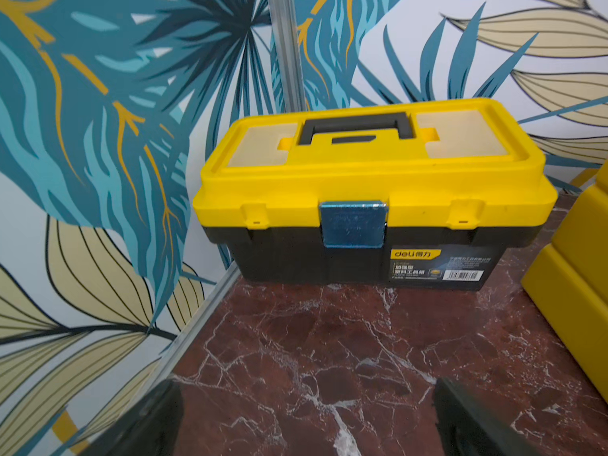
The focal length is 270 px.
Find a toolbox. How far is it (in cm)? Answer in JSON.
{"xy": [396, 194], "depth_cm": 25.5}
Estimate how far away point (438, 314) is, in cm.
33.9
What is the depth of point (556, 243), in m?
0.284
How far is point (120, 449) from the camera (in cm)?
6.5
